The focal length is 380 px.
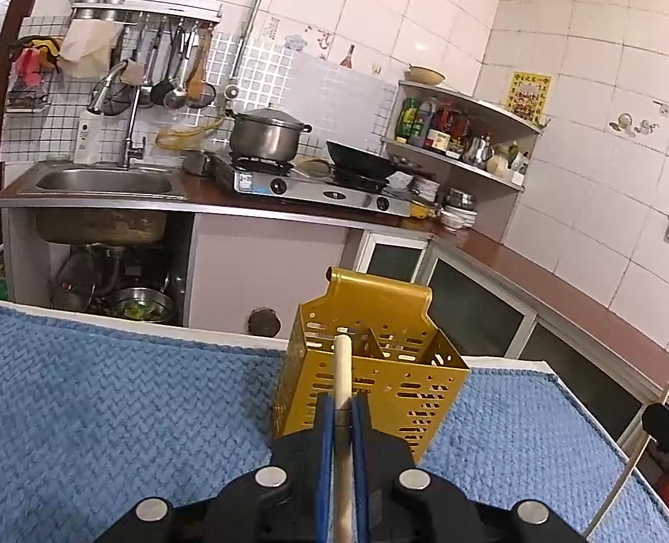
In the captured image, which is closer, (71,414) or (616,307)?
(71,414)

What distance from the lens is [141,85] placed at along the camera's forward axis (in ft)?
3.661

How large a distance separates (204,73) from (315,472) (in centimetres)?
156.7

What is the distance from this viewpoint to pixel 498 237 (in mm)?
1856

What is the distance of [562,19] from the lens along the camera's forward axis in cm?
144.9

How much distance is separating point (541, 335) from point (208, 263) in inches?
42.47

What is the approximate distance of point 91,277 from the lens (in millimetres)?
1276

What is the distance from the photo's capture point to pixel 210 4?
3.913ft

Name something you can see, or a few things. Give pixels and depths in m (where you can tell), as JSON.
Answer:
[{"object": "pale wooden chopstick", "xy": [342, 511], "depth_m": 0.100}, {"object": "blue towel", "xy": [33, 424], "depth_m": 0.250}, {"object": "sink", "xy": [104, 183]}, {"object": "yellow perforated utensil holder", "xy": [391, 375], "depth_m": 0.303}, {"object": "pot", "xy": [268, 134], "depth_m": 1.203}]

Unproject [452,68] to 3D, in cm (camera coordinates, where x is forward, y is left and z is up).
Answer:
(188.2, -65.3, 116.8)

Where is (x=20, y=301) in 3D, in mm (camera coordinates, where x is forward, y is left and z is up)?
(867, 952, -59)

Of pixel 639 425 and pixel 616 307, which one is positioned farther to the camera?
pixel 616 307

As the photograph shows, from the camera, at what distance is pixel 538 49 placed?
5.264ft

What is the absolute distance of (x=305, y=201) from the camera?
1.274m

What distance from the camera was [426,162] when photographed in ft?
6.652

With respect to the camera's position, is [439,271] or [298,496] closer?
[298,496]

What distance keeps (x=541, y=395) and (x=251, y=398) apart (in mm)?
488

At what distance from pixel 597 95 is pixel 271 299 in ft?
5.765
